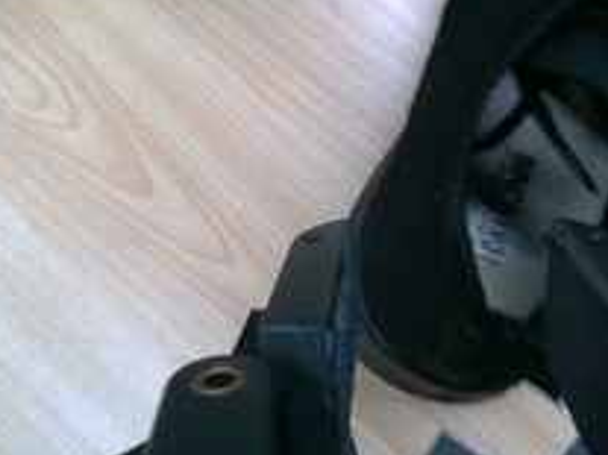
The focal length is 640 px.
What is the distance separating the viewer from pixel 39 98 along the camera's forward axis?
25.2cm

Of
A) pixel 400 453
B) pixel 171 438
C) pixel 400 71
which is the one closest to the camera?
pixel 171 438

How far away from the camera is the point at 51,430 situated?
23.5 cm

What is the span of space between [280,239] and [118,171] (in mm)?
64

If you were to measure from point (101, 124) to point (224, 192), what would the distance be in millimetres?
52

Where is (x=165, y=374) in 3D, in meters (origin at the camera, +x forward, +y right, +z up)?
(0.237, -0.048, -0.052)

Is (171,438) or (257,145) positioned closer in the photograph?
(171,438)

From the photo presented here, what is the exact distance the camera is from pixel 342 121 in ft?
0.812

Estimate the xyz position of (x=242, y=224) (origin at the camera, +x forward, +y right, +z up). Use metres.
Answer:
(0.244, -0.022, 0.001)

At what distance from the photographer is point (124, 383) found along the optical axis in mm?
237

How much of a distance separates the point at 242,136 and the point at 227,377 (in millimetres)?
183

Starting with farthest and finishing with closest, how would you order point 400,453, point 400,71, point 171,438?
1. point 400,71
2. point 400,453
3. point 171,438

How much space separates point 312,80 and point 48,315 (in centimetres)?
12.8

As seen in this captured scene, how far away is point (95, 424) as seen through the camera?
0.235 meters

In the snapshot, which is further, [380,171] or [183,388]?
[380,171]

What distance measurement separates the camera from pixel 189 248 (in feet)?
0.797

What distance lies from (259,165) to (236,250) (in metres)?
0.033

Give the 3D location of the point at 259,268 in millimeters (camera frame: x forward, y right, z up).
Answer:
(241, -15, -15)

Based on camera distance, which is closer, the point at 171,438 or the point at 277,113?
the point at 171,438

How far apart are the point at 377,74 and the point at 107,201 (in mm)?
112

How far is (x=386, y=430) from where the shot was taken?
9.11 inches

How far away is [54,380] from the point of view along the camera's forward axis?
0.780 feet

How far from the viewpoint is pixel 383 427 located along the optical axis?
0.760ft
